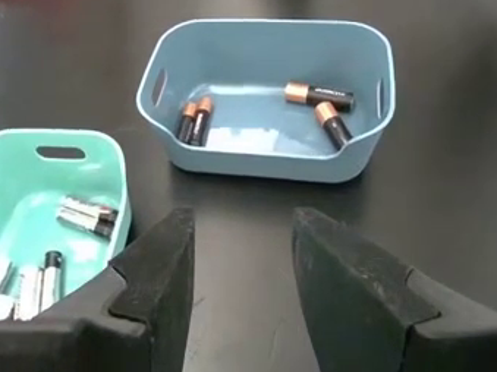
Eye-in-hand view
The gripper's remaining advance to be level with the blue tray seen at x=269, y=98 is 25.8 centimeters.
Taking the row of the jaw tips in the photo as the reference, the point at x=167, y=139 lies above it.
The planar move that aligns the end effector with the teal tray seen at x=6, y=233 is 13.9 centimeters left and 10.4 centimeters down.
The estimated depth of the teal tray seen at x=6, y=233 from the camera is 31.3 centimeters.
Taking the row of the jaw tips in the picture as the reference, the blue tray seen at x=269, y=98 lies above it.
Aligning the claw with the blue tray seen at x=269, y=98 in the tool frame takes 4.1 centimeters right and 3.2 centimeters down.
